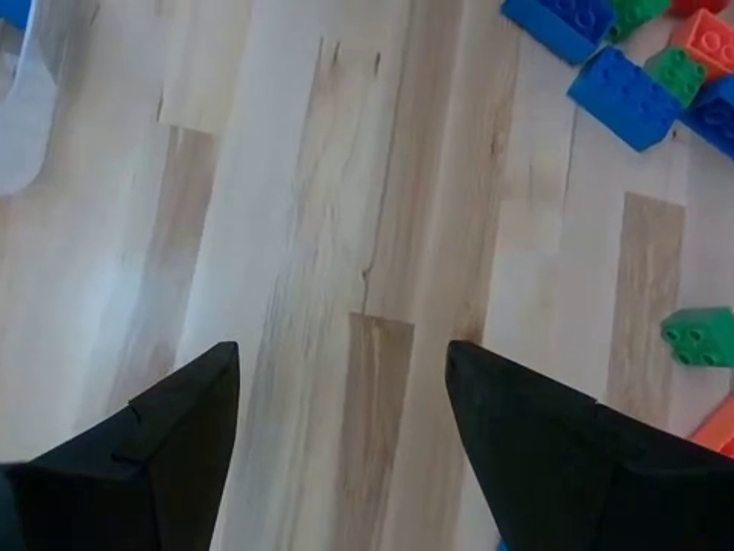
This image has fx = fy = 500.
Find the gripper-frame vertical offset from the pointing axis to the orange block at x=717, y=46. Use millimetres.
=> Move the gripper 90 millimetres up.
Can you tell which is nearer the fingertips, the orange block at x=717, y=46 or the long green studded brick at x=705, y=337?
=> The long green studded brick is the nearer one.
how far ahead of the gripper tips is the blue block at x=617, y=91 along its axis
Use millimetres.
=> 236 millimetres along the approach axis.
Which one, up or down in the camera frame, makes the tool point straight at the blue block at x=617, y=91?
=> Move up in the image.
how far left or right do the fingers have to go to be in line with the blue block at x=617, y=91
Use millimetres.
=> Something like 191 millimetres to the right.
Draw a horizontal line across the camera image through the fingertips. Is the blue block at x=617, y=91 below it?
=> No.
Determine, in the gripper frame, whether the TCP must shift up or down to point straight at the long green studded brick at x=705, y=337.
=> Move down.
